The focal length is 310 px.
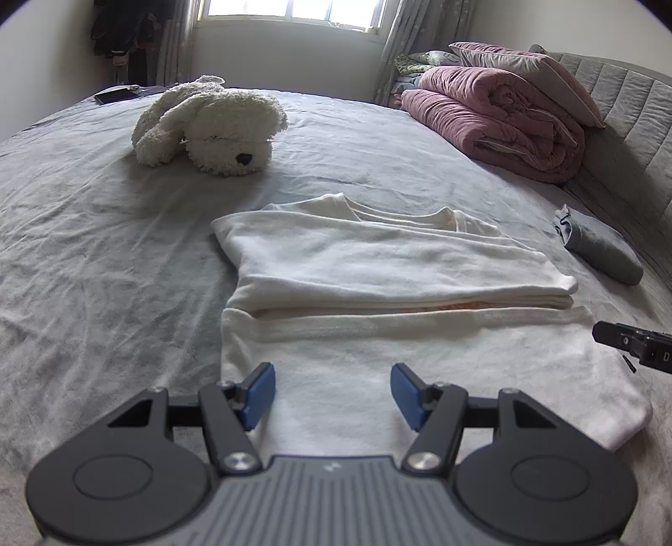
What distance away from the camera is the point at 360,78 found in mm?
1950

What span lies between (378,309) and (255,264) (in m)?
0.090

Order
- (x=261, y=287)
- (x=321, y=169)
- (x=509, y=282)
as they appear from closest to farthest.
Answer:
(x=261, y=287), (x=509, y=282), (x=321, y=169)

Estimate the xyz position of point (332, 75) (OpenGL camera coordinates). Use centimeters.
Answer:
(1.2, 164.2, -192.9)

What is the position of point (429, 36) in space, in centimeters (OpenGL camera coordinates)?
(72.7, 190.8, -163.5)

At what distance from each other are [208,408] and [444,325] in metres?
0.177

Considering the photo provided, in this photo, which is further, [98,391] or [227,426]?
[98,391]

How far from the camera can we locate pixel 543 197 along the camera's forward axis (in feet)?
2.138

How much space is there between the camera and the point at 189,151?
1.145 feet

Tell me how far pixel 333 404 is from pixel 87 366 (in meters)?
0.147

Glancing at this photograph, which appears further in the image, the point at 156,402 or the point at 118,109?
the point at 118,109

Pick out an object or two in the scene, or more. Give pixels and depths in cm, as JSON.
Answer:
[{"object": "grey-sheeted bed", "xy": [105, 261], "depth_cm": 20.8}, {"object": "part-folded cream cotton T-shirt", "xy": [378, 269], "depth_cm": 24.6}]

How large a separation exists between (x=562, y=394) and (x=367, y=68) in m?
2.467

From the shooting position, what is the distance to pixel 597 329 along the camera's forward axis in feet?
0.655

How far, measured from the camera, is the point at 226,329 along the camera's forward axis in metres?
0.173

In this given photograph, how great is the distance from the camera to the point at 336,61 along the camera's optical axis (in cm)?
186.1

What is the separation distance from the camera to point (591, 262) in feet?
1.341

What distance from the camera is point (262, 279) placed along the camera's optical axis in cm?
19.5
